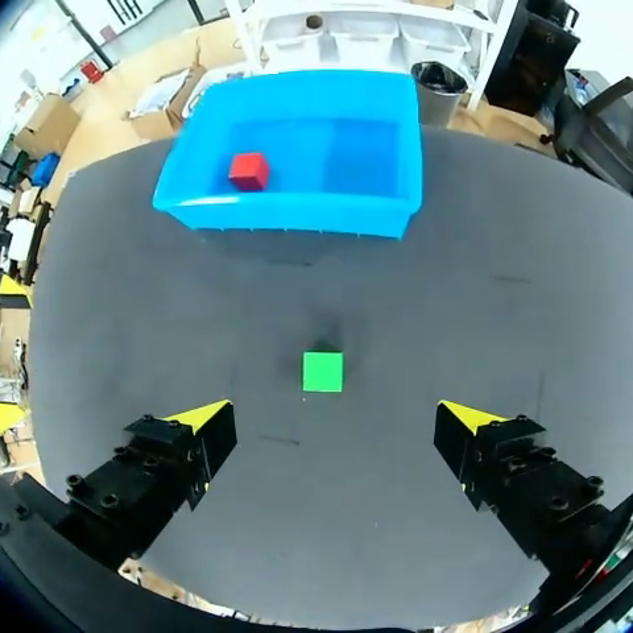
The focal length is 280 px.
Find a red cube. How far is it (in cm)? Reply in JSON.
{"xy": [247, 170], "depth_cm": 22.9}
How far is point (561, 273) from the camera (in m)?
0.231
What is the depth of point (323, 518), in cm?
20.9
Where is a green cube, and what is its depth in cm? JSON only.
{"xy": [325, 371], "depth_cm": 20.2}
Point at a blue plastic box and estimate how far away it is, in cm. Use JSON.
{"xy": [290, 215], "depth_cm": 21.5}
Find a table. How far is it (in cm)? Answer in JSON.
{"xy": [534, 331], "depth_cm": 22.5}
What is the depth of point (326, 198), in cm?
18.0
